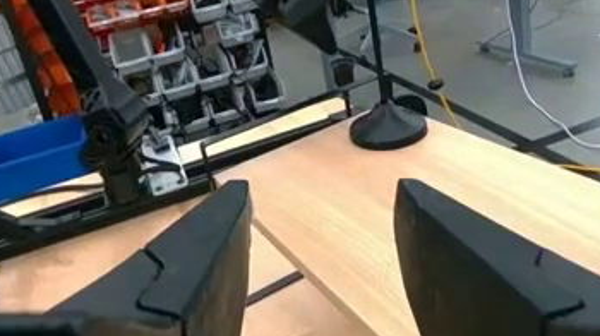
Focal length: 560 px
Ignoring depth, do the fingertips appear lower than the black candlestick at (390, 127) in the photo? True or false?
true
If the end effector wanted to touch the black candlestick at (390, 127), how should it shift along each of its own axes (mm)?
97 right, 131 down, 348 forward
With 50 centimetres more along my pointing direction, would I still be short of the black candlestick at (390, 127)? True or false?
false
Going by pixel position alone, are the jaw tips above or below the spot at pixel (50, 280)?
above
